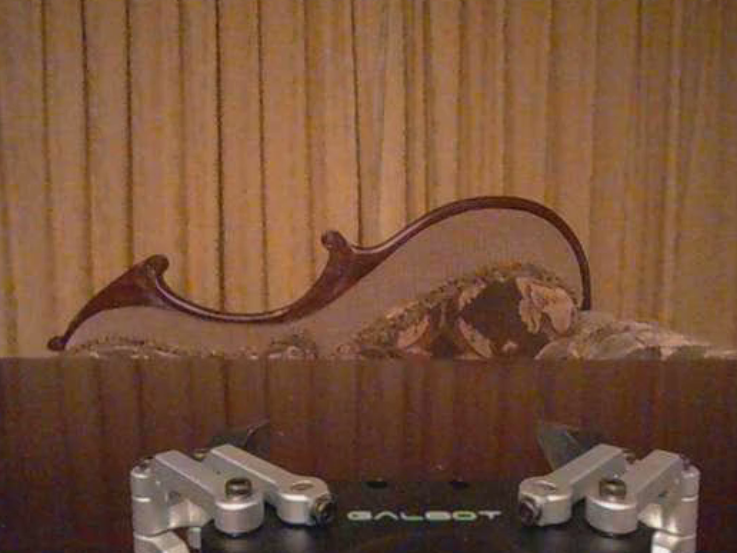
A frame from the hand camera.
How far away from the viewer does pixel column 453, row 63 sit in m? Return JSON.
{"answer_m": 2.26}
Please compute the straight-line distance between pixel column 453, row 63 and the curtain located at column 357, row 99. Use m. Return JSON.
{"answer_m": 0.41}
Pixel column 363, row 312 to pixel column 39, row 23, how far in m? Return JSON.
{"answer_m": 1.78}
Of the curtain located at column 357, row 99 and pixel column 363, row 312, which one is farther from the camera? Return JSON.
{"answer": "curtain located at column 357, row 99"}
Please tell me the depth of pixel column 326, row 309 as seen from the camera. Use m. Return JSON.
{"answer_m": 1.77}
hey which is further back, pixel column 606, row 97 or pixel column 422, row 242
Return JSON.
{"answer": "pixel column 606, row 97"}
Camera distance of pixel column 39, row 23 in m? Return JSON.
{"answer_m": 2.26}
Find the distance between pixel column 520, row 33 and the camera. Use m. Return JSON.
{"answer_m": 2.26}
